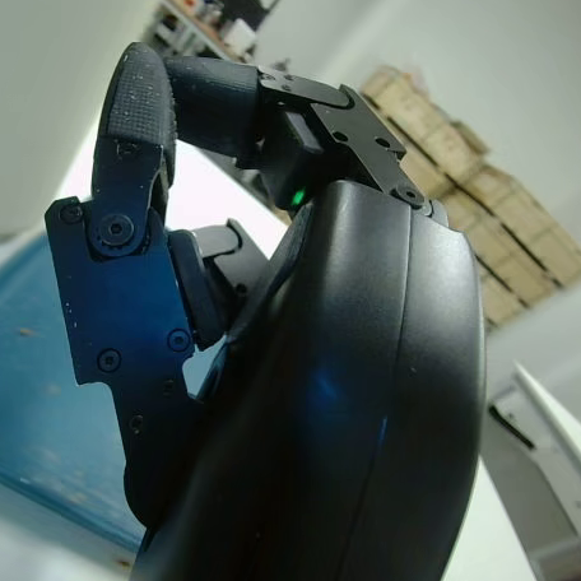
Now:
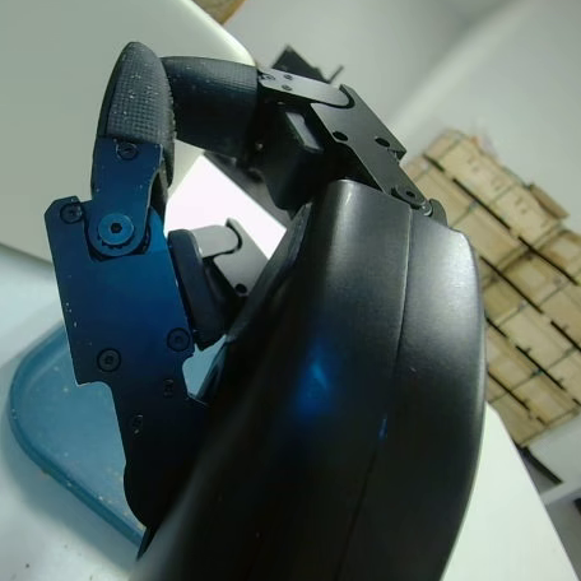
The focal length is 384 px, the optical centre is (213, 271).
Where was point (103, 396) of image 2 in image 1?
[25, 370]
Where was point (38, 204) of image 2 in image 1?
out of view
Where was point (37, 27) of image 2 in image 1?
out of view
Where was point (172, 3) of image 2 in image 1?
out of view
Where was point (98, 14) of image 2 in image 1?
out of view
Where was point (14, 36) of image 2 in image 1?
out of view
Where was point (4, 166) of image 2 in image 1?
out of view
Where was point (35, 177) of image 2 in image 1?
out of view
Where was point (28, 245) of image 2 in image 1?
out of view
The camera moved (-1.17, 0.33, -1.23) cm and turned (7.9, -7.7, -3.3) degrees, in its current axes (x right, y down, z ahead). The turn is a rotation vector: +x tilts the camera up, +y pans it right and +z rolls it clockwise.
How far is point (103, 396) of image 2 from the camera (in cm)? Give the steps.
In image 1: (25, 370)
Lens distortion: small
With the camera's turn undone = (25, 370) rotated by (-7.9, 7.7, 3.3) degrees = (72, 412)
Parallax in x = 72 − 103 = -31 px
Pixels from centre = 72 − 213 = -141 px
Depth = (focal length × move right − pixels from centre × move ahead) ÷ parallax = (384 × (-1.17) − (-141) × (-1.23)) ÷ (-31) = (-449.28 − 173.43) ÷ (-31) = -622.71 ÷ (-31) = 20.1 cm
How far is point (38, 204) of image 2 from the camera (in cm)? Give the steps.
In image 1: out of view, so can't triangulate
Depth by eye ≈ 21.4 cm
